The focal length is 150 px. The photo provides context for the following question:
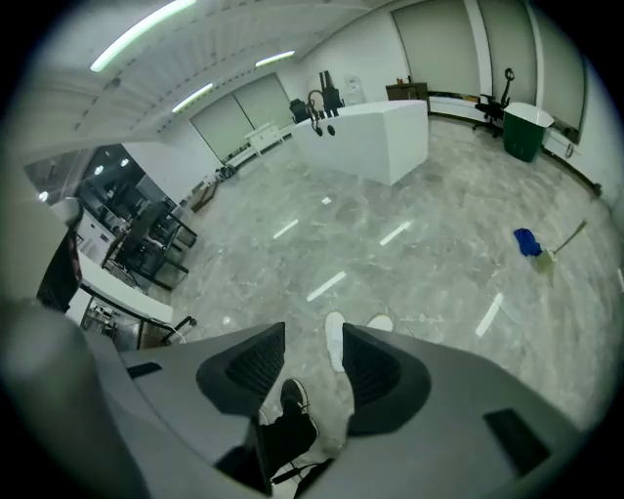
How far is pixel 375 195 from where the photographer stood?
106.1 centimetres

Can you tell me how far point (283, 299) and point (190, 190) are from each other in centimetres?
629.9

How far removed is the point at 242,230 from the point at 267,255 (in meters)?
0.65

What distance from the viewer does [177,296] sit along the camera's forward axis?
1381 mm

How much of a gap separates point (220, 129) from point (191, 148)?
3.957ft

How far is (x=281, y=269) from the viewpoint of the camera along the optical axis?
980 mm

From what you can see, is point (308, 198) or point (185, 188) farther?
point (185, 188)

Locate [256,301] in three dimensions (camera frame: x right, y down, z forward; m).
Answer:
(-0.364, 0.338, 0.898)

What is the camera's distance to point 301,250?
101.2cm

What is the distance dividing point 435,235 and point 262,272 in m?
1.14

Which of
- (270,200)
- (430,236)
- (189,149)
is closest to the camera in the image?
(430,236)

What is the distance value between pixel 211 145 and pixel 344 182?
571.3 cm

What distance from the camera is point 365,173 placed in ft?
3.97

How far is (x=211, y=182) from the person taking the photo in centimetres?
472.5

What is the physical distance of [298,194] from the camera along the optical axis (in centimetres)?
152.5

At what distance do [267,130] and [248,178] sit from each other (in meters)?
2.48

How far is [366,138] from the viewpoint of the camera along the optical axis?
922mm

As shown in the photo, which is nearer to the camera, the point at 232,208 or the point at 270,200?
the point at 270,200

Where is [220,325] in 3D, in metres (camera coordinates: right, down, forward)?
(-0.660, 0.544, 0.885)

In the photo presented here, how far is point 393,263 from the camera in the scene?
70.7 cm

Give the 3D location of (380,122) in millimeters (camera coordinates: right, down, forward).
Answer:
(443, -830, 739)

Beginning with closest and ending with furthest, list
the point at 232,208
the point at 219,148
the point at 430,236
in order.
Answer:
the point at 430,236
the point at 232,208
the point at 219,148

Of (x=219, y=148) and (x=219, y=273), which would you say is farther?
(x=219, y=148)
